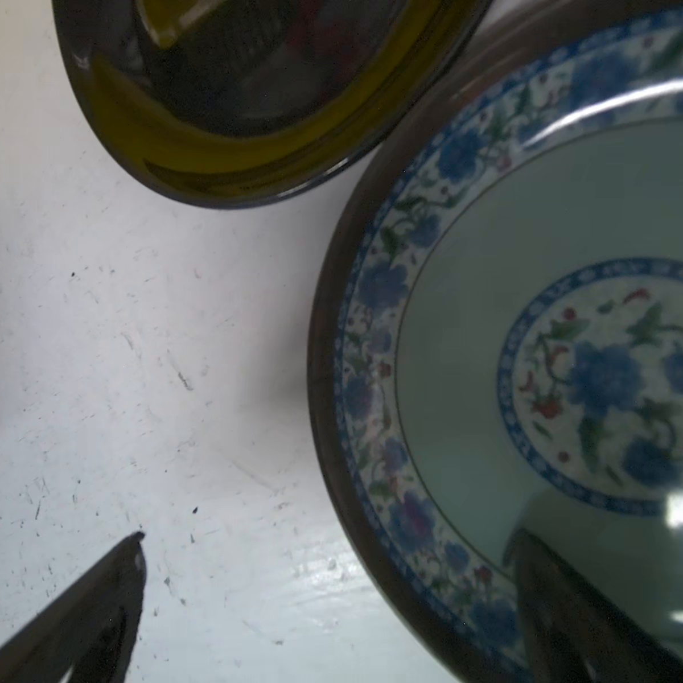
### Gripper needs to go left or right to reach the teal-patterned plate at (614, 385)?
Right

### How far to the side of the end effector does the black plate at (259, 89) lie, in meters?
Left 0.022 meters

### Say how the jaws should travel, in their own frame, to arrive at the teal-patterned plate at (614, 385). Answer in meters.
Right 0.063 meters, then up 0.041 meters, then forward 0.010 meters

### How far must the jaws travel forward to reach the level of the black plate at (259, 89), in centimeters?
7.3 centimeters

